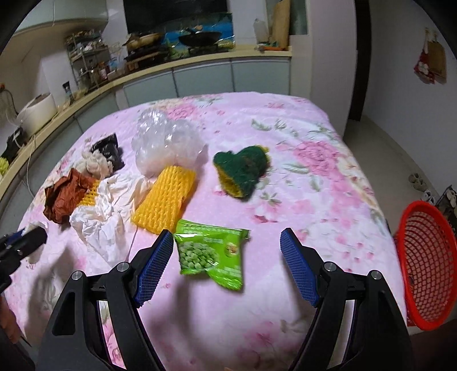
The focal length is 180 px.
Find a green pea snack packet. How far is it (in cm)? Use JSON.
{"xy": [211, 252], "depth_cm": 12.1}
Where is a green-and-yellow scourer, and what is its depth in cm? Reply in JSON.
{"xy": [243, 170], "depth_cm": 16.9}
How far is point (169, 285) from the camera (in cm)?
12.2
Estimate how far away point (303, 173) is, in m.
0.19
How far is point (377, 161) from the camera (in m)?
1.15
